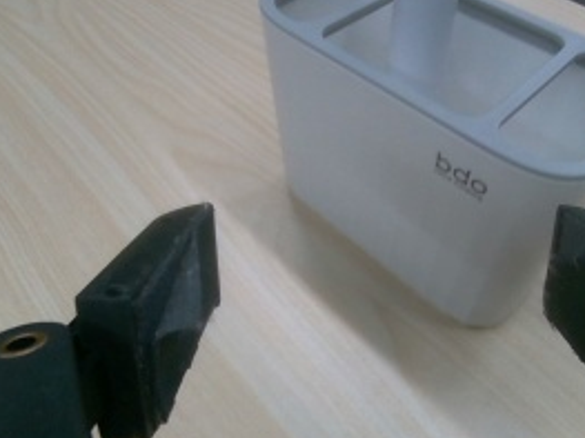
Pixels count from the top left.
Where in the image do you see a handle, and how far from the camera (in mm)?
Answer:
(423, 1), 162 mm
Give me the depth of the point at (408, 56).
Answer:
about 182 mm
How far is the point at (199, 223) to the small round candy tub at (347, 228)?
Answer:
not in the image
